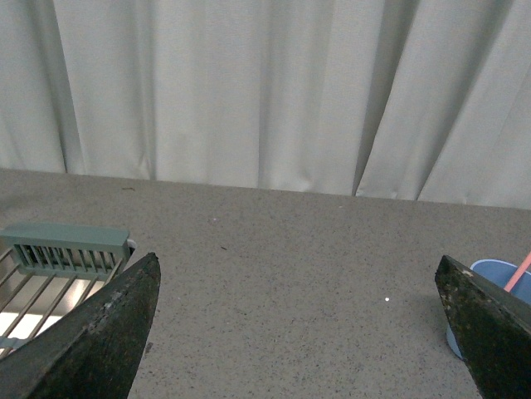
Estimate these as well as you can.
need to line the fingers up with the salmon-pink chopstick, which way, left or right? right
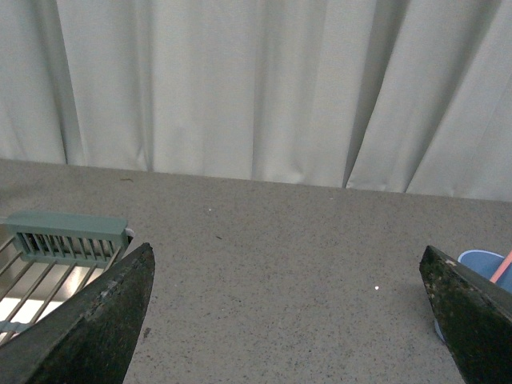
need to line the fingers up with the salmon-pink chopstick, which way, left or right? right
